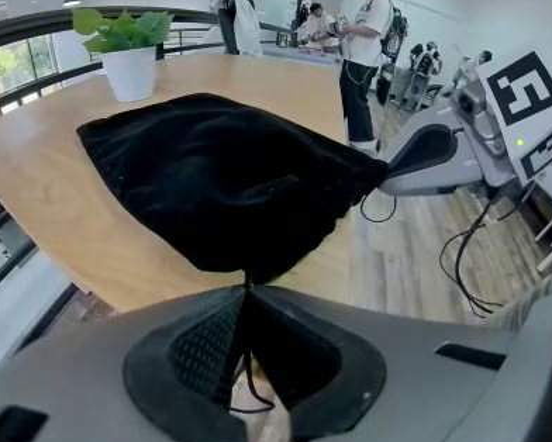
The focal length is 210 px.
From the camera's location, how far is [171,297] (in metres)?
0.114

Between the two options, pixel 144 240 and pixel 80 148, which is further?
pixel 80 148

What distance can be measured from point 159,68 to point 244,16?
79.2cm

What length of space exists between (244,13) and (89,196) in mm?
1390

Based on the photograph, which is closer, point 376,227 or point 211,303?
point 211,303

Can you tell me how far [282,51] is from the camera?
5.171ft

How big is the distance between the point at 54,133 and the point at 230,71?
0.530 metres

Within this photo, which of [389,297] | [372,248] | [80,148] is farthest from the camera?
[372,248]

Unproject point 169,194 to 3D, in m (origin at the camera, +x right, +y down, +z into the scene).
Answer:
(-0.078, -0.018, 0.144)

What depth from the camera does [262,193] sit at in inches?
6.19

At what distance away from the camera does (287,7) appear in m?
3.073

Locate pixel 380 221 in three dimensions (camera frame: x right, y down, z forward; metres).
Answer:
(0.692, 0.018, 1.376)

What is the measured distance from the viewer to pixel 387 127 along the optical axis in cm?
282.3

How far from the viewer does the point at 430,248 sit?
1287mm

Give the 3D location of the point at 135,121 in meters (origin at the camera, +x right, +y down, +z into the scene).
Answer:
(-0.182, -0.126, 0.220)

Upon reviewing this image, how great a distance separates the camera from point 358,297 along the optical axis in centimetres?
100.2

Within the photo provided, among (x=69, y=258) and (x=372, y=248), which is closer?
(x=69, y=258)

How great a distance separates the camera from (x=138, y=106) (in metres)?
0.284

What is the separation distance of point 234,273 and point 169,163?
0.381ft

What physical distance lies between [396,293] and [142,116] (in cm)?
124.9

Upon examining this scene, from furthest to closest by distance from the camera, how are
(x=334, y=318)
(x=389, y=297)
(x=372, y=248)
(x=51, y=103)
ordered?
(x=372, y=248) > (x=389, y=297) > (x=51, y=103) > (x=334, y=318)

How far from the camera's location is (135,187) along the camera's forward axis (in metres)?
0.150

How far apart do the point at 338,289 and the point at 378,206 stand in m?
1.555
